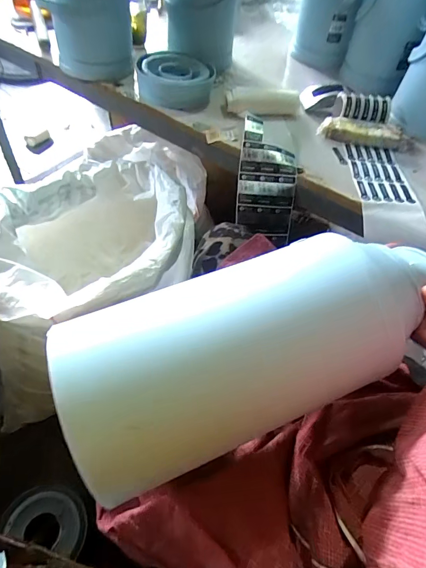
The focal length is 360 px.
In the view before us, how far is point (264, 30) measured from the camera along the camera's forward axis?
105.1 cm

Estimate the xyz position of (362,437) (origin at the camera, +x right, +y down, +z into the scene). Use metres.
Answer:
(0.155, 0.160, 0.376)

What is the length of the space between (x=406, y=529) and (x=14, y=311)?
0.50 meters

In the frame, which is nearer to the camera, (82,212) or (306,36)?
(82,212)

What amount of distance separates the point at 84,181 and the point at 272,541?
64.9 cm

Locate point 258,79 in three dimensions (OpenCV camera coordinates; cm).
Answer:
(11.7, -52.5, 92.7)

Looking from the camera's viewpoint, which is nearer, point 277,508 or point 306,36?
point 277,508

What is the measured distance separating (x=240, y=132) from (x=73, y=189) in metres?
0.33

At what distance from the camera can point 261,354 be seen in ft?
0.95

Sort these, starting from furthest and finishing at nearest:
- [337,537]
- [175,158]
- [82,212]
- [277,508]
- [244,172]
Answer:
[175,158], [82,212], [244,172], [277,508], [337,537]

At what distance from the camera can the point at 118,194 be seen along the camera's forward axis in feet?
2.31

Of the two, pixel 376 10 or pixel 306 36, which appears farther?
pixel 306 36

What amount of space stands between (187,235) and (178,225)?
5.4 cm

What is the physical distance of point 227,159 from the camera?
0.67m

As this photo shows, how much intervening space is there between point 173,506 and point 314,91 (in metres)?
0.78

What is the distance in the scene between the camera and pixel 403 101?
0.71m

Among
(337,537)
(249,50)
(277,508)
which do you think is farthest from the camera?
(249,50)

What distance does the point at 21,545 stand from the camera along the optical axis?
553mm

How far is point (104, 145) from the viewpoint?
1.07 metres

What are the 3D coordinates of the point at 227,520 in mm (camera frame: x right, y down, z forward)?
(14, 235, 358)

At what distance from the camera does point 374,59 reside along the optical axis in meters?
0.83

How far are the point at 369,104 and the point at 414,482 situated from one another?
0.69 m

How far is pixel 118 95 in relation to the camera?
0.71 meters
